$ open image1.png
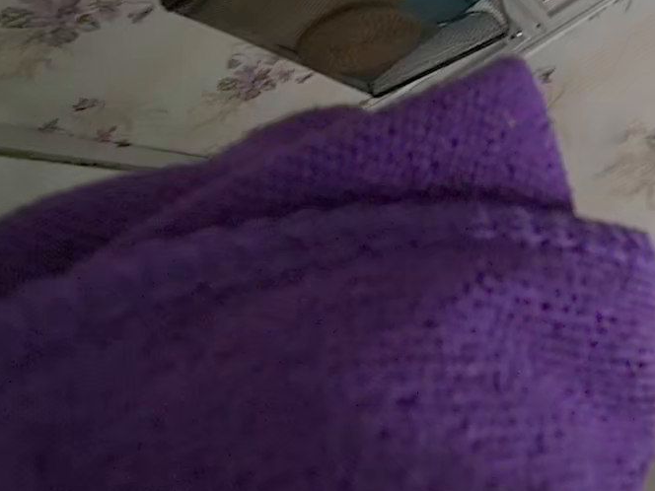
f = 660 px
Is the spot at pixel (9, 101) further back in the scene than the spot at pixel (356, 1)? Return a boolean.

true

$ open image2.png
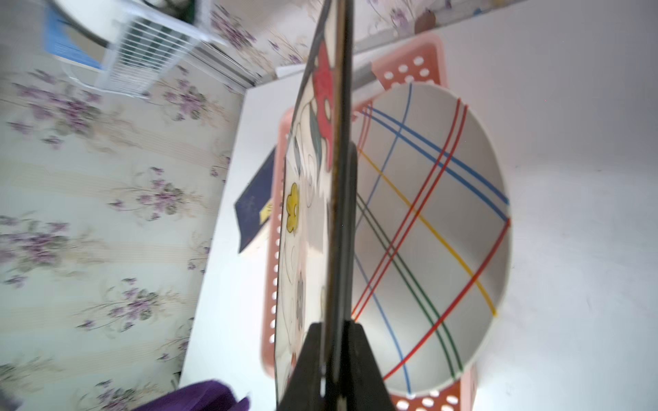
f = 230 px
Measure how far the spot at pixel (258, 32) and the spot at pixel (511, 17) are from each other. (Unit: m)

0.41

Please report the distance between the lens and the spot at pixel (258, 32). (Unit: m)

0.44

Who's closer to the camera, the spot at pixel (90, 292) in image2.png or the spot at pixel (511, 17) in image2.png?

spot at pixel (511, 17) in image2.png

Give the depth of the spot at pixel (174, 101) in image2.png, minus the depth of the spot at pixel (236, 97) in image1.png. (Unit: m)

-0.24

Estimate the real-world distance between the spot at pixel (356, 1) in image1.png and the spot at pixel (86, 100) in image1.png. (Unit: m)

0.30

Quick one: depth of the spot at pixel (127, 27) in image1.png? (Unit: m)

0.60

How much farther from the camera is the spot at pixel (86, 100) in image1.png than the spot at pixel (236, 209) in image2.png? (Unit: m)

0.16

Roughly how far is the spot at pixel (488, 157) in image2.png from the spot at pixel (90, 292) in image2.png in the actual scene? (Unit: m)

0.69

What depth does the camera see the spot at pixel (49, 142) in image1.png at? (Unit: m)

0.68

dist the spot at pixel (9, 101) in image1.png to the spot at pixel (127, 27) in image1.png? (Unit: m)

0.12

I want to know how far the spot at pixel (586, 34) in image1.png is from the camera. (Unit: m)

0.77

